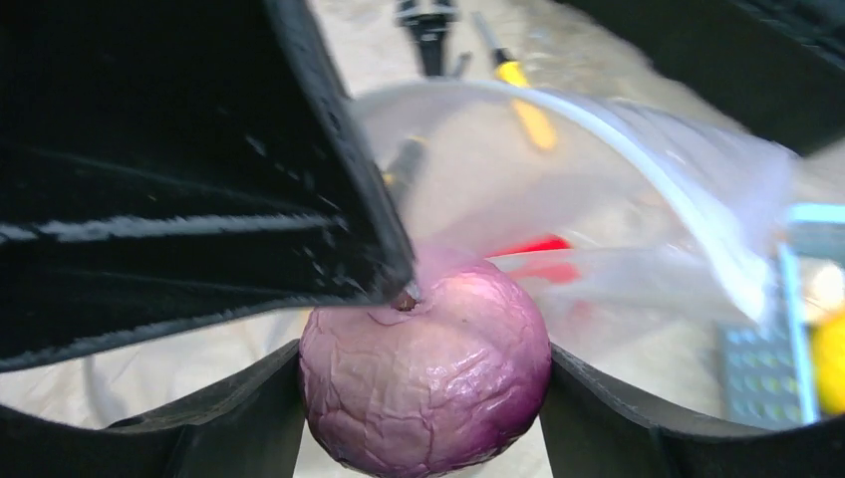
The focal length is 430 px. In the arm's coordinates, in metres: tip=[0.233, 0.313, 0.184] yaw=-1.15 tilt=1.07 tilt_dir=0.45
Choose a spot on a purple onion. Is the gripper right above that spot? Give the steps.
Purple onion: at (429, 348)
Where the gripper would land: (423, 350)
Offset right in the image ~ 0.004 m
Offset up in the image ~ -0.003 m
Image right, in the arm's axes = (cos(yaw), sin(yaw)) = (cos(-1.15), sin(-1.15)) = (0.408, -0.913)
Image up, in the arm's axes = (-sin(yaw), cos(yaw)) = (0.913, 0.408)
Move = offset right * image right + offset up * image up = 0.004 * (0.408, -0.913) + (-0.003) * (0.913, 0.408) = (-0.001, -0.005) m
New position = tip + move = (0.233, 0.313) + (-0.001, -0.005) = (0.232, 0.308) m
Length of the move = sqrt((-0.001)**2 + (-0.005)**2) = 0.005 m
Lined up (within 0.02 m)? 0.005 < 0.02, so yes
